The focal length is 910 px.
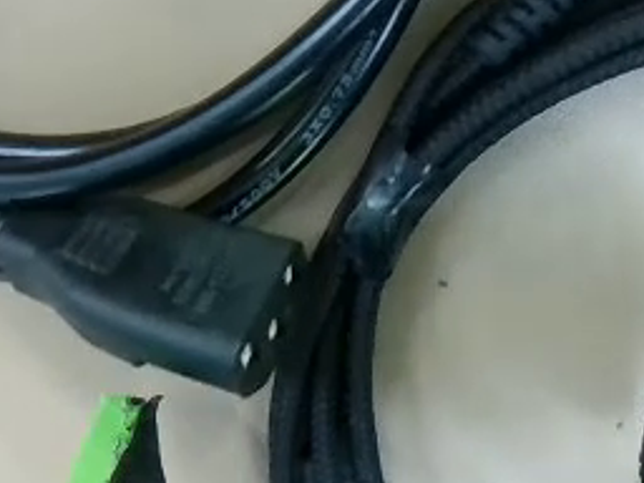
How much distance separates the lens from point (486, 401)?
166 millimetres

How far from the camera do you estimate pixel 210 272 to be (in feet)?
0.42

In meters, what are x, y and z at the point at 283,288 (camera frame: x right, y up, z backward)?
(-0.006, -0.007, -0.130)

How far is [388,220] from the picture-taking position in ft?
0.46

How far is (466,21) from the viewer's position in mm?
133

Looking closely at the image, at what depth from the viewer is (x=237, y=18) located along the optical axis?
141 mm

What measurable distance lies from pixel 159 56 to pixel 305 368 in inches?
2.23

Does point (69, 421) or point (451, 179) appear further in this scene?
point (69, 421)

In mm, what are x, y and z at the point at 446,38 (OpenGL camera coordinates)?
(19, 31, -135)

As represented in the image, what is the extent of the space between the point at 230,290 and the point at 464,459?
7.0 cm

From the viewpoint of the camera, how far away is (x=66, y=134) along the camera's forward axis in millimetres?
150

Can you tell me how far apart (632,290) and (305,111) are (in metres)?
0.07

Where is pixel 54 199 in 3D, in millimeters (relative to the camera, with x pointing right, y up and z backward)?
(-41, 6, -134)

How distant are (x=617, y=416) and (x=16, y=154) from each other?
0.12 meters

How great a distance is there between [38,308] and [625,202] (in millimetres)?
106

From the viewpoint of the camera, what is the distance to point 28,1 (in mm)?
142

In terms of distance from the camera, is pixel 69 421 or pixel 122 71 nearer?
pixel 122 71

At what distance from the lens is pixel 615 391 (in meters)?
0.16

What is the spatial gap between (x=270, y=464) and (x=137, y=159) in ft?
0.21

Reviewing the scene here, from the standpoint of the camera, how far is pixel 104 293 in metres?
0.13
